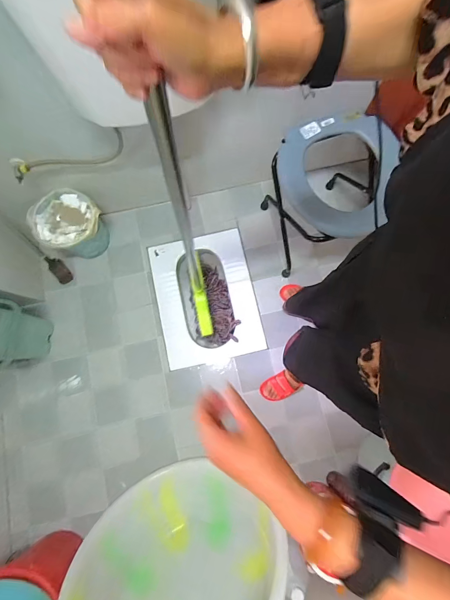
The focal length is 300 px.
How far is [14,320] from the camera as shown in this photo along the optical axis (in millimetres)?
1211

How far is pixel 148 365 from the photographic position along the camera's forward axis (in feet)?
4.13

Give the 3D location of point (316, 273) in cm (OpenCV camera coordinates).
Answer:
(40.4, -11.5, 130.1)

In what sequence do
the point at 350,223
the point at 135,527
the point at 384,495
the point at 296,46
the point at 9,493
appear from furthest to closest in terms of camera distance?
the point at 9,493 > the point at 135,527 > the point at 350,223 > the point at 384,495 > the point at 296,46

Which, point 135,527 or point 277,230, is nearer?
point 135,527

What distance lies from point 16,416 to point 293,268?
1308 mm

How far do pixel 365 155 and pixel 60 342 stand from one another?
5.304 feet

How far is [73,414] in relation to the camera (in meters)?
1.29

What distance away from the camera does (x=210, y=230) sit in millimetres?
1388

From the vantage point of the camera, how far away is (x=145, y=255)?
1.37 m

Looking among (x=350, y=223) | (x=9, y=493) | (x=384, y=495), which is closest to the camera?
(x=384, y=495)

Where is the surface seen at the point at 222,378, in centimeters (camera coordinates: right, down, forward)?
(-0.9, 33.1, 125.6)

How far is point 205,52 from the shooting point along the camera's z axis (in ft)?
0.70

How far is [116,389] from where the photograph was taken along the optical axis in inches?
47.96

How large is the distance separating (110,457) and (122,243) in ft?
2.92

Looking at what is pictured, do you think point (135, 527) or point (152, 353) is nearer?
point (135, 527)

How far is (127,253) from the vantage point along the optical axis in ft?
4.49

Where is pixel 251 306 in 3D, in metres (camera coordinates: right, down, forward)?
(0.119, 0.027, 1.313)

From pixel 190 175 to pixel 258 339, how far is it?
0.77m

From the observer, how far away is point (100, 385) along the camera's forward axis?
1214mm

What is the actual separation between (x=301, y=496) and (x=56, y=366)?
126.6cm

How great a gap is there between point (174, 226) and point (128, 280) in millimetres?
330

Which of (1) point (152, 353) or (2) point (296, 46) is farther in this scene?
(1) point (152, 353)
